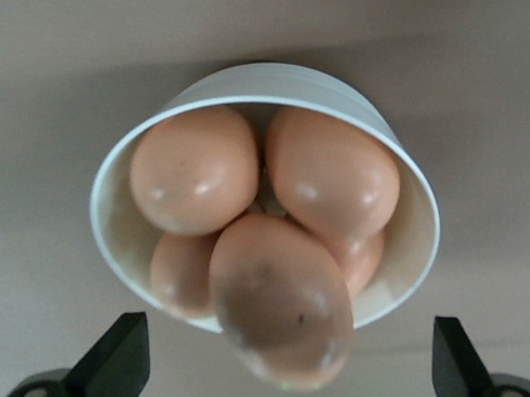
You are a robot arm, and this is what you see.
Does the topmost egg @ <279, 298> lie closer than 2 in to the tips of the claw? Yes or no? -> Yes.
